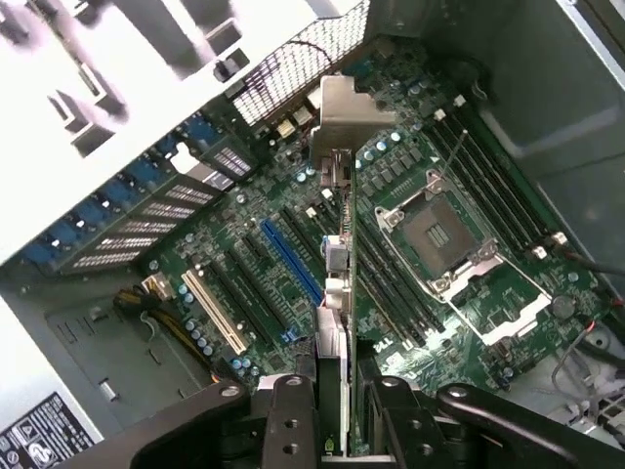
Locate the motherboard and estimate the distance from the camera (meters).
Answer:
(234, 292), 0.338 meters

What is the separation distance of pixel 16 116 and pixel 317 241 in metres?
0.318

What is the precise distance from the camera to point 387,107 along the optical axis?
33.9 centimetres

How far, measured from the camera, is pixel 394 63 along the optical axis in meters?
0.339

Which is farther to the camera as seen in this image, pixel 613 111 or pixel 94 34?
pixel 94 34

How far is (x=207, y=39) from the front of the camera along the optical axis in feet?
1.061

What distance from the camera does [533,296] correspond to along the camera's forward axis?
33.4 cm

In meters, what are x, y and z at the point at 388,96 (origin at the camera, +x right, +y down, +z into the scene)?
(0.068, -0.127, 0.339)

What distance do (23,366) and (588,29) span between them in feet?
1.119

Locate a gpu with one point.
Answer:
(339, 234)

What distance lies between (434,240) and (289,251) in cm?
12.7

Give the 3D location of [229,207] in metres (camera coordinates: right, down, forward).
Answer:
(-0.074, -0.029, 0.347)

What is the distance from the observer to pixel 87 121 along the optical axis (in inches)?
14.00

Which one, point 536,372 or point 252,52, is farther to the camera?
point 536,372

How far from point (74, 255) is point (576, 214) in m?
0.371

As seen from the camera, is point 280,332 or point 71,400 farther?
point 280,332

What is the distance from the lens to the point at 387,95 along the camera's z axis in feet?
1.114

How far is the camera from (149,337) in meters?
0.306

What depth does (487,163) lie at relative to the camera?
33.3cm
